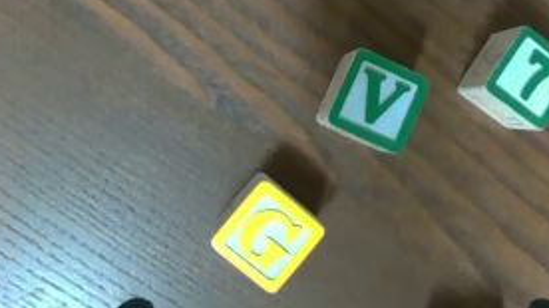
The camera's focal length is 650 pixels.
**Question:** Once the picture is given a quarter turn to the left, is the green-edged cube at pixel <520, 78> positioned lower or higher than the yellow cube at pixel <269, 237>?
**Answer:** higher

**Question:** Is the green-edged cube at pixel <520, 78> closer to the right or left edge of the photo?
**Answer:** right

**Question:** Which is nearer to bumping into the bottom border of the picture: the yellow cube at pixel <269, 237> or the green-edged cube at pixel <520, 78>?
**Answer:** the yellow cube

